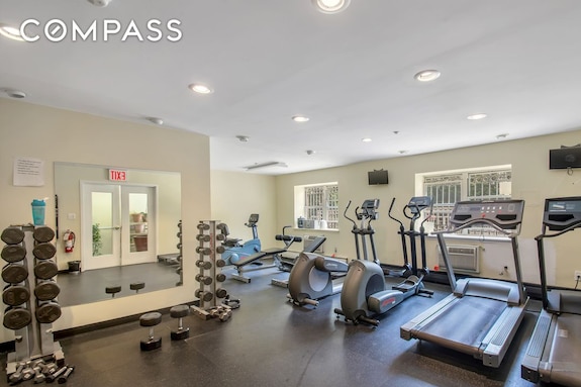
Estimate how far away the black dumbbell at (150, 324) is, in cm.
283.0
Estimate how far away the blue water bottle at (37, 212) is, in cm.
258.6
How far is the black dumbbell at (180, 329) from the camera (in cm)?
308.4
